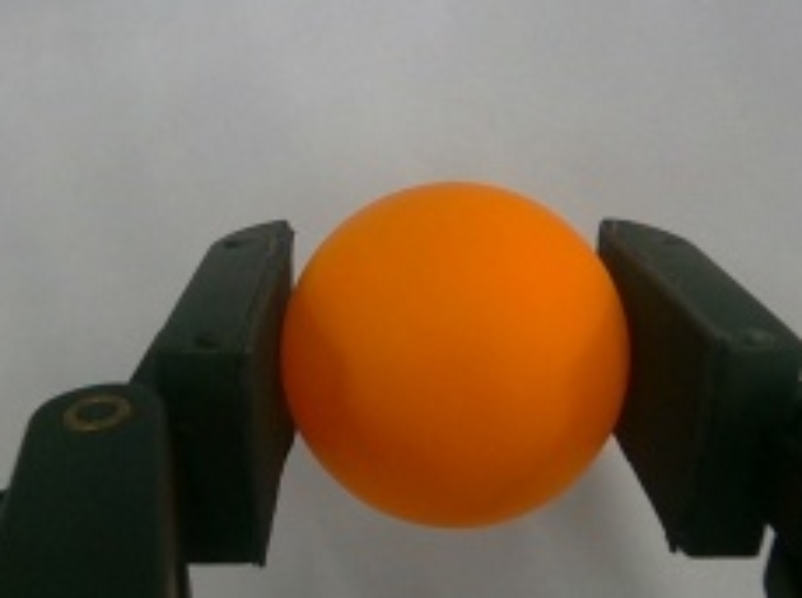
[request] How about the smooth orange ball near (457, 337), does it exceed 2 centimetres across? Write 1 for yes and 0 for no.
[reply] 1
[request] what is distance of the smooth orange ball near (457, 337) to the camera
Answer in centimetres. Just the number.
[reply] 8.3
